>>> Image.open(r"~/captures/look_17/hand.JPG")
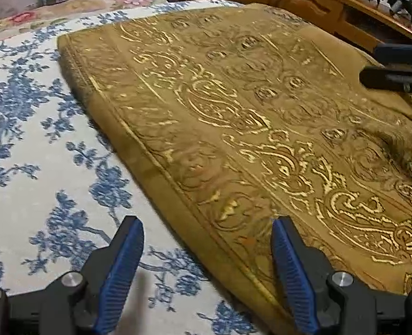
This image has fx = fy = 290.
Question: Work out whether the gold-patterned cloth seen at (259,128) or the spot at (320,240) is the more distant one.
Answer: gold-patterned cloth seen at (259,128)

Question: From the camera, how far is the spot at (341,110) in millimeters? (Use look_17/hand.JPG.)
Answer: 229

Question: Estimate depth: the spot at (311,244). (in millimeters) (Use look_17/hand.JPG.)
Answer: 121

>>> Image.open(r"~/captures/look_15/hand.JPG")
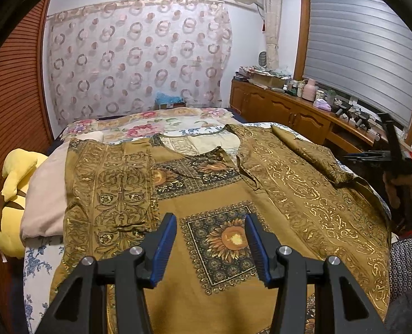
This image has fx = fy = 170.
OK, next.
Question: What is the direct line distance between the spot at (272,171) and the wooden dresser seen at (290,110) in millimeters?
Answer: 1360

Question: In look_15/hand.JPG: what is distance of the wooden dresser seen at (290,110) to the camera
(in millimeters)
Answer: 1356

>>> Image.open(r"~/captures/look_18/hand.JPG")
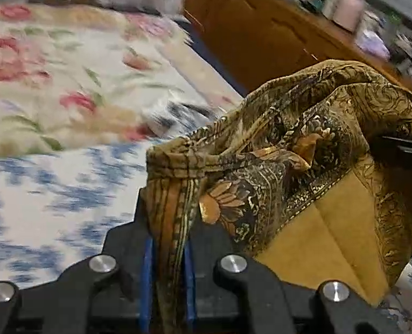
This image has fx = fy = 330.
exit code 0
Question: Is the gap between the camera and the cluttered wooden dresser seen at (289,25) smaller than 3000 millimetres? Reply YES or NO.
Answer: YES

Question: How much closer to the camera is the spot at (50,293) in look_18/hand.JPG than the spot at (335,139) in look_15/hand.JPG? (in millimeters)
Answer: 914

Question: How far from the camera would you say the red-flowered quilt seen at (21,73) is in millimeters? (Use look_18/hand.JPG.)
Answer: 754

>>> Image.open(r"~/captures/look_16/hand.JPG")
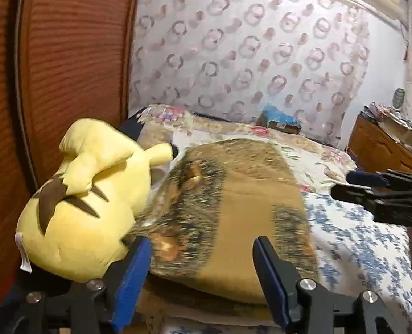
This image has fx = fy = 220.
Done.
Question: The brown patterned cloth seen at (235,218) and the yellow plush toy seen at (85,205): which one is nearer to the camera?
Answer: brown patterned cloth

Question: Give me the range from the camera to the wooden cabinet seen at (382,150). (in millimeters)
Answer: 1474

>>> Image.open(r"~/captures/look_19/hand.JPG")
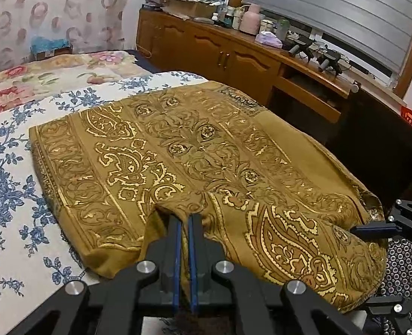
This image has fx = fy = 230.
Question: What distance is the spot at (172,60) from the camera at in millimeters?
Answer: 1699

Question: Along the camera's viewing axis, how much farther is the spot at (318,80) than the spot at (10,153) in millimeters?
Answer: 823

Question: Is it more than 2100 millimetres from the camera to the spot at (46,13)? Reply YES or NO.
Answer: NO

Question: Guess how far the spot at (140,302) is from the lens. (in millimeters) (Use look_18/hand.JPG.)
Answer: 76

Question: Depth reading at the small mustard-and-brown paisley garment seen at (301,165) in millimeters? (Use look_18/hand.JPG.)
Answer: 191

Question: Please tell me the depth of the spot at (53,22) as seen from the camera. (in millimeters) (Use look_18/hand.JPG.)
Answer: 1002

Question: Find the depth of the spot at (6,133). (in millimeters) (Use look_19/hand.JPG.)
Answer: 199

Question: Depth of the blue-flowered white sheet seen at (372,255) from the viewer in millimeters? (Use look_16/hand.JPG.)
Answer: 242

